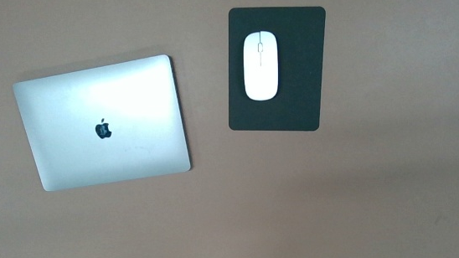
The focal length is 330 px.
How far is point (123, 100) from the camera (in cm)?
59.2
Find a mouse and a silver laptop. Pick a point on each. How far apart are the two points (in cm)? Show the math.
Mouse: at (260, 47), depth ≈ 54.4 cm
Silver laptop: at (104, 124), depth ≈ 60.5 cm
Gap in the image plane ≈ 31.3 cm
Depth gap = 60.5 - 54.4 = 6.1 cm
Straight-line distance = √(gap in the image plane² + depth gap²) = √(31.3² + 6.1²) = 31.9 cm
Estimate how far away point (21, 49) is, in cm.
58.9
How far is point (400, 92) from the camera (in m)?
0.567
